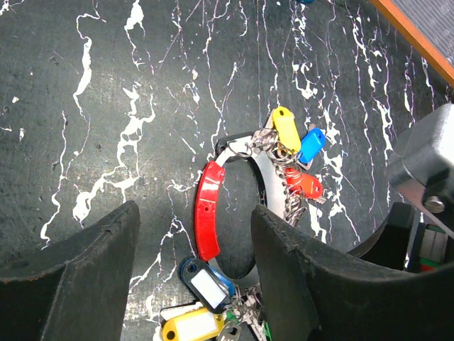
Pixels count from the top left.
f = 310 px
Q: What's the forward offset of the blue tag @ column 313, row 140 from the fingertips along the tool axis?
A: 14.5 centimetres
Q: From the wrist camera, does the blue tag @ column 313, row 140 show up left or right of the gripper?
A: right
